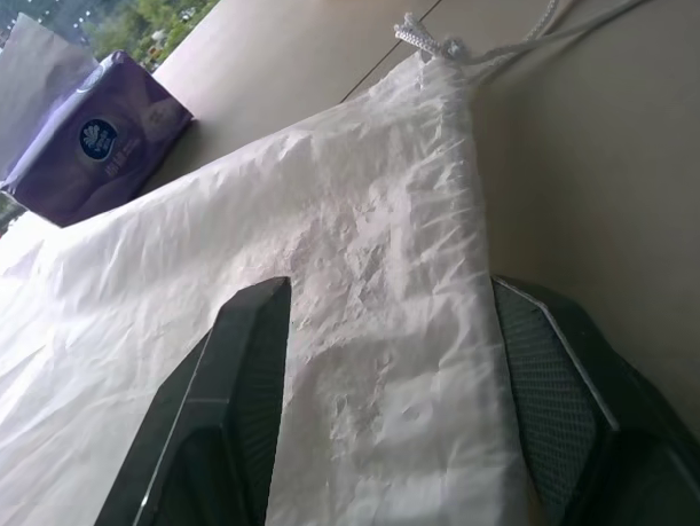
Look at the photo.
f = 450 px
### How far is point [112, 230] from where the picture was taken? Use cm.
around 19.3 centimetres

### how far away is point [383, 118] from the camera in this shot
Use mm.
around 157 millimetres

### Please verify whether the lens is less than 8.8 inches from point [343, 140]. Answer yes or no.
yes

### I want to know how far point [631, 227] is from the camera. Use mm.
around 95 millimetres

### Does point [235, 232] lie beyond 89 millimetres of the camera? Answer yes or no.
yes

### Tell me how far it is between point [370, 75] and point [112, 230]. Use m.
around 0.135 metres

